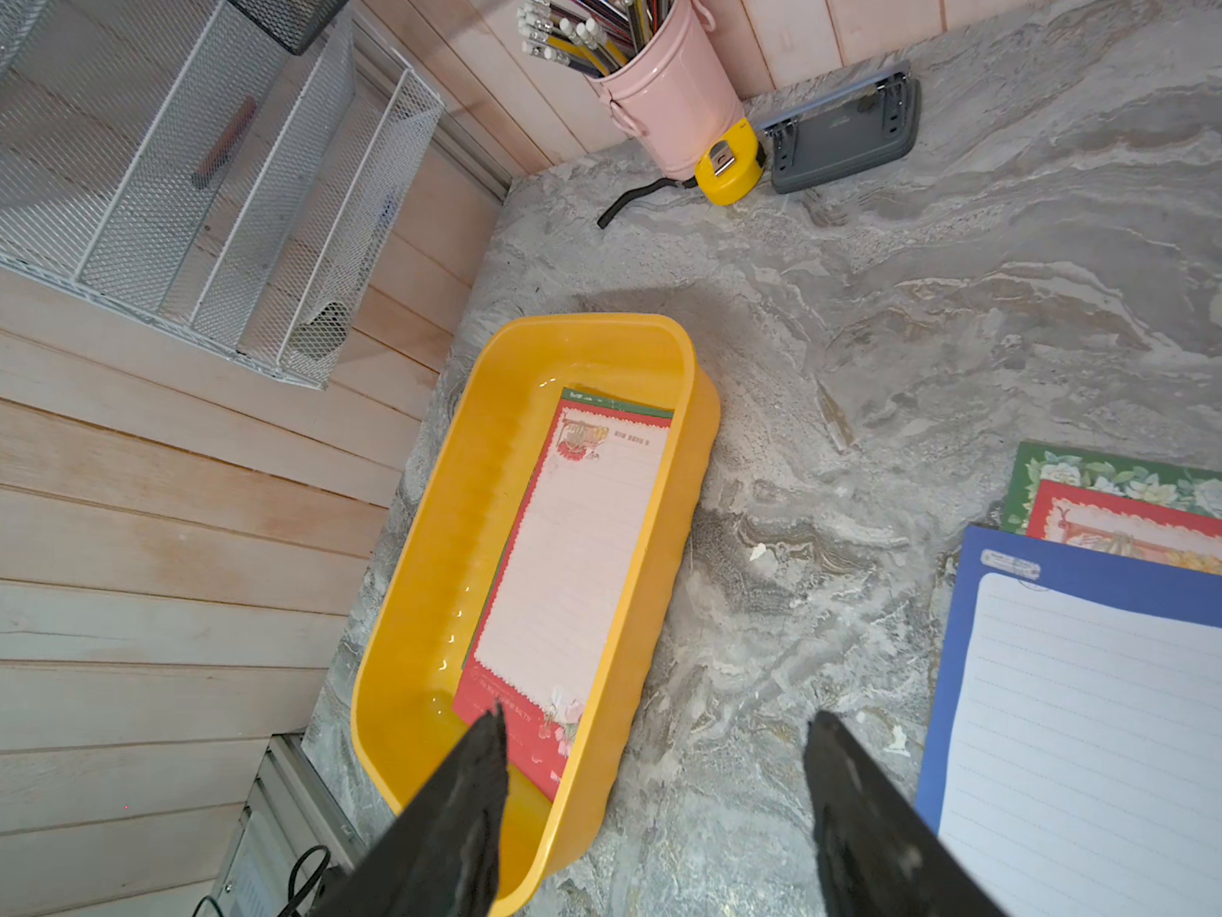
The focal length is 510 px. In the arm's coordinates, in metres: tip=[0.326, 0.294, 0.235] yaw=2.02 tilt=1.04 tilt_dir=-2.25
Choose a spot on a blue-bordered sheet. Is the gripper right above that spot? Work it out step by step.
Blue-bordered sheet: at (1146, 715)
Where the gripper would land: (913, 723)
Error right in the picture ~ 0.090 m
Error up in the picture ~ 0.004 m
Picture right, in the arm's axes = (cos(yaw), sin(yaw)) = (cos(2.02), sin(2.02)) = (-0.434, 0.901)
Picture up, in the arm's axes = (-sin(yaw), cos(yaw)) = (-0.901, -0.434)
Move = error right * picture right + error up * picture up = 0.090 * (-0.434, 0.901) + 0.004 * (-0.901, -0.434) = (-0.043, 0.079) m
New position = tip + move = (0.326, 0.294) + (-0.043, 0.079) = (0.283, 0.373) m
Distance to move = sqrt((-0.043)**2 + 0.079**2) = 0.090 m
Lined up (within 0.02 m)? 0.090 >= 0.02, so no
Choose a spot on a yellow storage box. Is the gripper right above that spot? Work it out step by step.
Yellow storage box: at (399, 635)
Where the gripper would land: (913, 723)
Error right in the picture ~ -0.380 m
Error up in the picture ~ 0.053 m
Picture right, in the arm's axes = (cos(yaw), sin(yaw)) = (cos(2.02), sin(2.02)) = (-0.434, 0.901)
Picture up, in the arm's axes = (-sin(yaw), cos(yaw)) = (-0.901, -0.434)
Move = error right * picture right + error up * picture up = -0.380 * (-0.434, 0.901) + 0.053 * (-0.901, -0.434) = (0.117, -0.365) m
New position = tip + move = (0.326, 0.294) + (0.117, -0.365) = (0.443, -0.071) m
Distance to move = sqrt(0.117**2 + (-0.365)**2) = 0.383 m
Lined up (within 0.02 m)? 0.383 >= 0.02, so no
